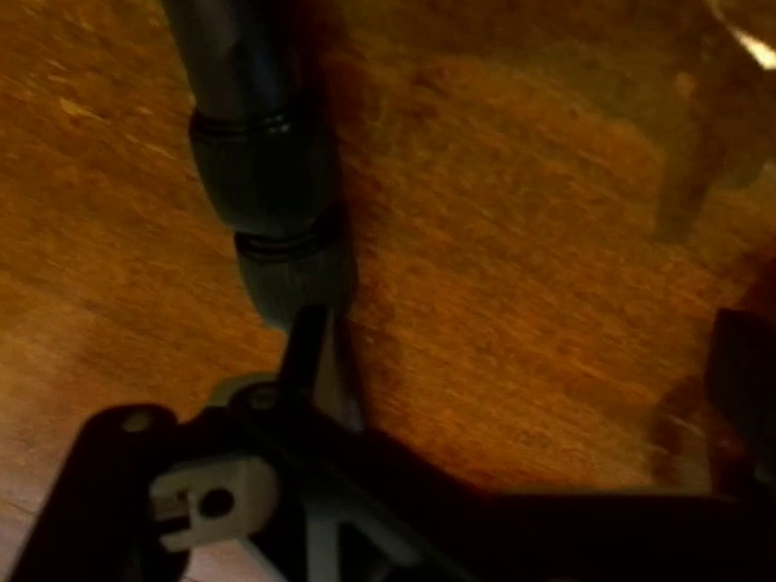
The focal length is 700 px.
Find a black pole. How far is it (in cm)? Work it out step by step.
Position in the image: (258, 132)
Edge pixels: (190, 124), (306, 92)
Apparent size = sqrt((306 - 190)^2 + (124 - 92)^2) = 120 px
True size ≈ 2.9 cm
Distance from the camera = focal length * true size / apparent size = 700 * 2.9 / 120 = 16.9 cm
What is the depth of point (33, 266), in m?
0.252
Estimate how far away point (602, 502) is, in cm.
9.5
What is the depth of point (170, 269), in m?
0.236
